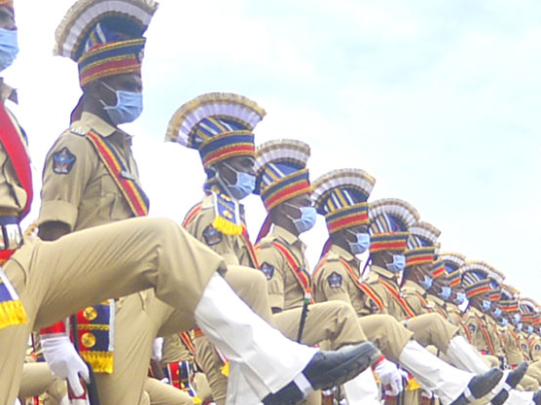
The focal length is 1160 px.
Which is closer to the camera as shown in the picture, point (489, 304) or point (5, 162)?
point (5, 162)

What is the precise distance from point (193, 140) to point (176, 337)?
15.3 ft

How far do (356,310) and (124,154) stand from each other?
4527mm

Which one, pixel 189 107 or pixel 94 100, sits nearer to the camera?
pixel 94 100

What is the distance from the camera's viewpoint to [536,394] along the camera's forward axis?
1838 centimetres

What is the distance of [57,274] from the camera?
473 centimetres

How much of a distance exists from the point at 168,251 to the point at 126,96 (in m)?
1.82

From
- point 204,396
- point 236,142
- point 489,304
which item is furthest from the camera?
point 489,304

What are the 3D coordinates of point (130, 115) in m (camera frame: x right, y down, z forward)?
(-0.74, -0.46, 6.22)

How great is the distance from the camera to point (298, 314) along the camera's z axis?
25.4 ft

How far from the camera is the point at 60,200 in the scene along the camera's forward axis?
5.89 meters

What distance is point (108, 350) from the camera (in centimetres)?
574

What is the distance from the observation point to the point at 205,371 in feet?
24.9

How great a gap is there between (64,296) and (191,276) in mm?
591

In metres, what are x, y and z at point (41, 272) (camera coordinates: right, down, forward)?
(-0.94, 0.29, 4.75)

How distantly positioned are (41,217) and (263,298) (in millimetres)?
1207

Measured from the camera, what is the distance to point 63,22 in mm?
6323

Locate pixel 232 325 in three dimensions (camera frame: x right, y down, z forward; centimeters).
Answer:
(-15, 48, 443)

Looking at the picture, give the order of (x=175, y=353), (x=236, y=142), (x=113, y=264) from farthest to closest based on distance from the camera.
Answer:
(x=175, y=353), (x=236, y=142), (x=113, y=264)

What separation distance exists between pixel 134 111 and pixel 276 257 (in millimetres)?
2798

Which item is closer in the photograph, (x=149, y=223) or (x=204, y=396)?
(x=149, y=223)

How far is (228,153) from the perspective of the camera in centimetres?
793

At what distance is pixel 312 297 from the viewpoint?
31.2ft
